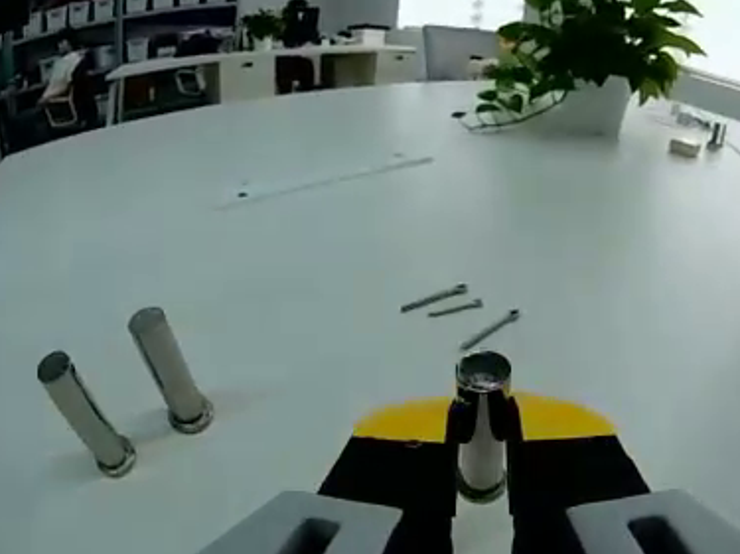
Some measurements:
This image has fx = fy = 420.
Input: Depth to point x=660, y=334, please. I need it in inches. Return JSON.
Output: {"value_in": 9.2}
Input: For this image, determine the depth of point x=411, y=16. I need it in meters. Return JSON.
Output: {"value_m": 3.614}
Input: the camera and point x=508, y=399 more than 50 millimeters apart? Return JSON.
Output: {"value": true}
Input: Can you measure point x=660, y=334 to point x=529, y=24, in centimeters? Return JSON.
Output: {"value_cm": 65.9}
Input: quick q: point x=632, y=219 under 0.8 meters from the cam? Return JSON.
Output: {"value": true}
